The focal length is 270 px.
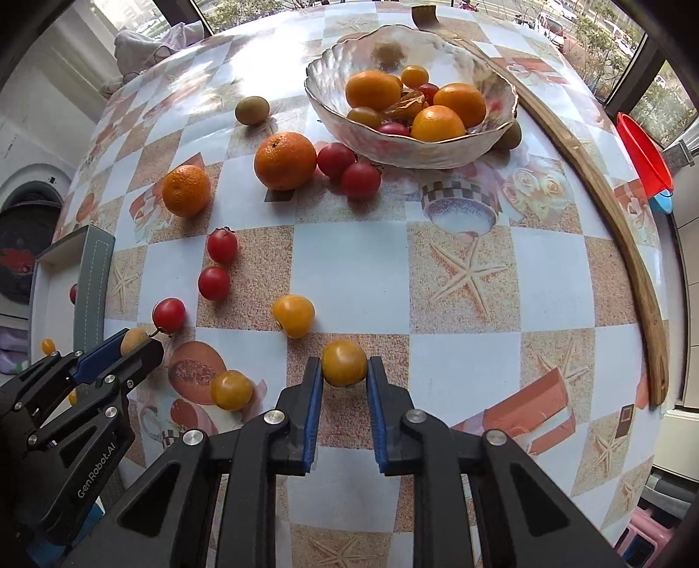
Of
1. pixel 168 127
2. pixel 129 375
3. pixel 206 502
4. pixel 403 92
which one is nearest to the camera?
pixel 206 502

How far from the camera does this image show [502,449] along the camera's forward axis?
5.5 centimetres

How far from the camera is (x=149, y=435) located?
15.2 centimetres

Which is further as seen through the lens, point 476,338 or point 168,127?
point 168,127

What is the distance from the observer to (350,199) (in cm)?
15.6

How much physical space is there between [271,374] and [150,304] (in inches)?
4.56

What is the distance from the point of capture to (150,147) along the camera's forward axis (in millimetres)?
204

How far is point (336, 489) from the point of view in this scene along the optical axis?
129mm

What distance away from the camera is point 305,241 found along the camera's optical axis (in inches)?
6.14

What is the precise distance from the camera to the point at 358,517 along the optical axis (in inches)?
4.88

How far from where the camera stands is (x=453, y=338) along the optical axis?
0.135 m

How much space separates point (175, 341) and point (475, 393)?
193 millimetres

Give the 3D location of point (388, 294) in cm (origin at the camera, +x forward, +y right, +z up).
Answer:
(14.4, 2.4, 0.2)

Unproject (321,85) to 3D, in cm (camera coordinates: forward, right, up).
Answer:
(13.4, -1.4, 13.8)

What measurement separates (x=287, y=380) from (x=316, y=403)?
62 mm

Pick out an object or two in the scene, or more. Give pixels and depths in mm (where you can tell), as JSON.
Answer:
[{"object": "glass bowl", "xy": [494, 131]}, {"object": "yellow tomato", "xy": [344, 364], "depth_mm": 113}]

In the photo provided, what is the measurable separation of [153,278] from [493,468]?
22.9 cm

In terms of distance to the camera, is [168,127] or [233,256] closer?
[233,256]
